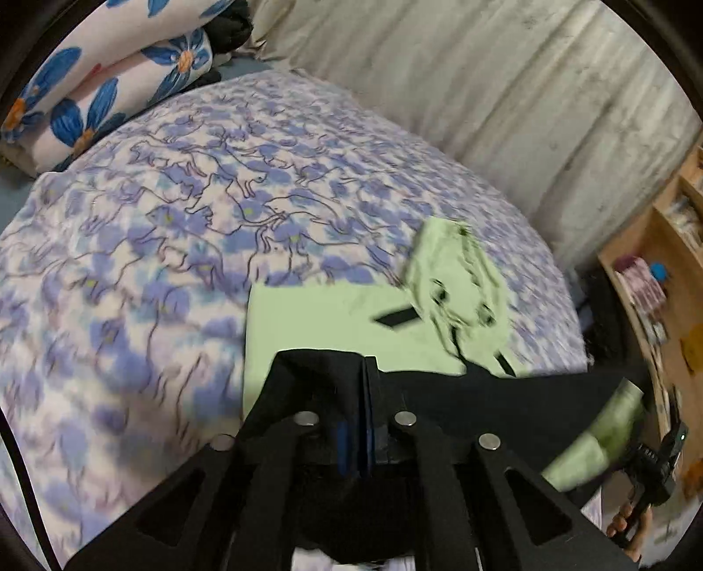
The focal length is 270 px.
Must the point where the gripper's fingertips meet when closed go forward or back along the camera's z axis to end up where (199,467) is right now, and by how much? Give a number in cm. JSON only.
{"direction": "back", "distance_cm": 7.5}

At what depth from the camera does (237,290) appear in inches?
11.20

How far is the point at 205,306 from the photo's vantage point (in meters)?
0.253

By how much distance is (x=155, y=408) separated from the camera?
17.3 centimetres

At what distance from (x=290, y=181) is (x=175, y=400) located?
37.3 cm

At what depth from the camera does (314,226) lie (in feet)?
1.291

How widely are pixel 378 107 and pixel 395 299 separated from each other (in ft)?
3.482

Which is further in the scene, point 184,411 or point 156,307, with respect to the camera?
point 156,307

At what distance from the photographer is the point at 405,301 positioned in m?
0.365

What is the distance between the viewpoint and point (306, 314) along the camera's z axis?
0.290m

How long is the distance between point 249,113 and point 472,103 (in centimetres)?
94.1

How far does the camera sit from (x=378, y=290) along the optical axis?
357mm

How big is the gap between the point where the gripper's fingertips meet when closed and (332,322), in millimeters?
168

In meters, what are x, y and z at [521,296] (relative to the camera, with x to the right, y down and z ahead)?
(0.445, -0.004, 0.600)

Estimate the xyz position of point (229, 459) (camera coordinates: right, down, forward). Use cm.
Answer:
(-3.4, 4.5, 6.0)

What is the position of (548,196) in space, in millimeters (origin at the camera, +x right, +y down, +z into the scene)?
(1012, -516, 1038)

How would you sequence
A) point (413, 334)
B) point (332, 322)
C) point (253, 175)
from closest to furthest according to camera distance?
point (332, 322) → point (413, 334) → point (253, 175)

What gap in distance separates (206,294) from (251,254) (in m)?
0.084

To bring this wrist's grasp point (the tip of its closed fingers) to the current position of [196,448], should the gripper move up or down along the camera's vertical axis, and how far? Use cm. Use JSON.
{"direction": "down", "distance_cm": 9.3}

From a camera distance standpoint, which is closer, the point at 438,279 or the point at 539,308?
the point at 438,279

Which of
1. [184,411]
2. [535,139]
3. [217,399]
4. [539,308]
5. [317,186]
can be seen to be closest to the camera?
[184,411]

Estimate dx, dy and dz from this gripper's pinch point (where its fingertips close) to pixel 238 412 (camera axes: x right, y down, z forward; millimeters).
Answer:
(-100, 69, 85)

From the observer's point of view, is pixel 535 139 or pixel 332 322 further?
pixel 535 139

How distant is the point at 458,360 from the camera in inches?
13.79

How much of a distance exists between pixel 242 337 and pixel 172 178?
271mm

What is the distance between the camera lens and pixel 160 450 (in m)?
0.156

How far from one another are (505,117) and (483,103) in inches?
4.54
